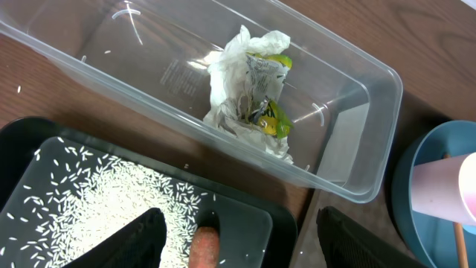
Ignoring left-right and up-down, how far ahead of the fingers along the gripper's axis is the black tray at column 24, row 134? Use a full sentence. The along-axis distance from the fingertips to the black tray at column 24, row 134 works out to 116 mm.
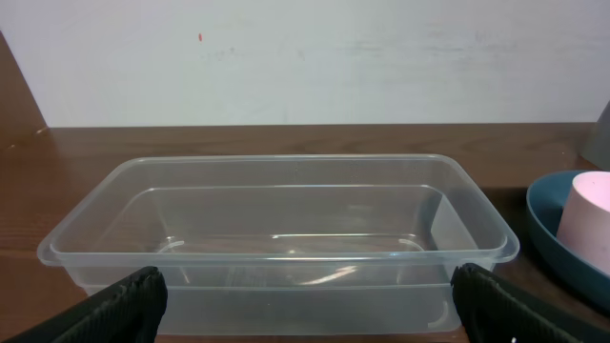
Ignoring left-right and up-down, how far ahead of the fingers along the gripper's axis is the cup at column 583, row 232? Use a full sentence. The along-axis distance from the fingertips to the cup at column 583, row 232 works out to 138 mm.
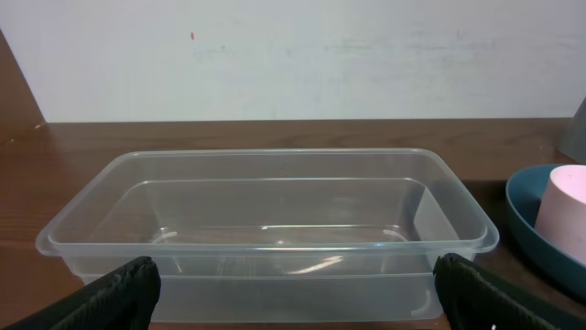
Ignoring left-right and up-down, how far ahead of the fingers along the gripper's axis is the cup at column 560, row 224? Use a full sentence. The along-axis distance from the fingertips to the cup at column 560, row 224 works out to 138 mm.
